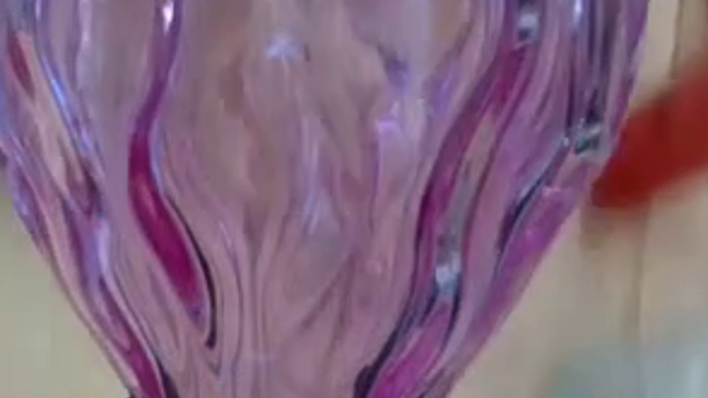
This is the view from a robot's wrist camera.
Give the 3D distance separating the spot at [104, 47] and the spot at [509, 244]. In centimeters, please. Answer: approximately 4.2cm
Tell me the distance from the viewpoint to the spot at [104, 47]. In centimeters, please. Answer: approximately 6.7cm
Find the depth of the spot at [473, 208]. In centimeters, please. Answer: approximately 7.7cm
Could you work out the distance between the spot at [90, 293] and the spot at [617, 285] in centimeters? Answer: approximately 39.3cm
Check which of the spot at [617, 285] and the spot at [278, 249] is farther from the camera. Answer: the spot at [617, 285]
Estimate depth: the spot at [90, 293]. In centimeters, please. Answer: approximately 7.4cm
